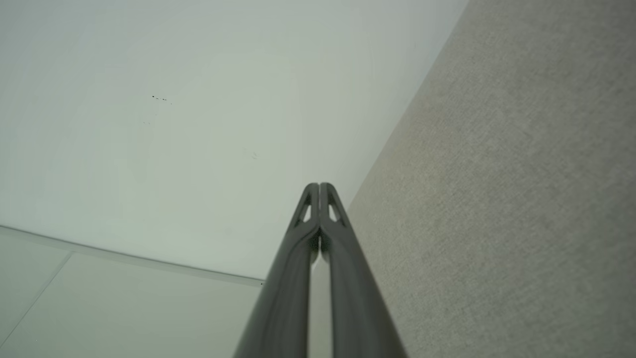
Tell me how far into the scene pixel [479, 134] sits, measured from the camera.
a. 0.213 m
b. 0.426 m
a

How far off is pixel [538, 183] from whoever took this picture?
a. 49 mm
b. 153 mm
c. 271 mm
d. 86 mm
b

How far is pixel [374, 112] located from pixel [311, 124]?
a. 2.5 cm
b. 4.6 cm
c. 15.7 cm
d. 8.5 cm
c

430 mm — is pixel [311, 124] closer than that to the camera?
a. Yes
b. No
b

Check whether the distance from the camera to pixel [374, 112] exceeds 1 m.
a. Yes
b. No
b

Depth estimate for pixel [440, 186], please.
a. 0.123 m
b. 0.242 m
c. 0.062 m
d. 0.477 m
b

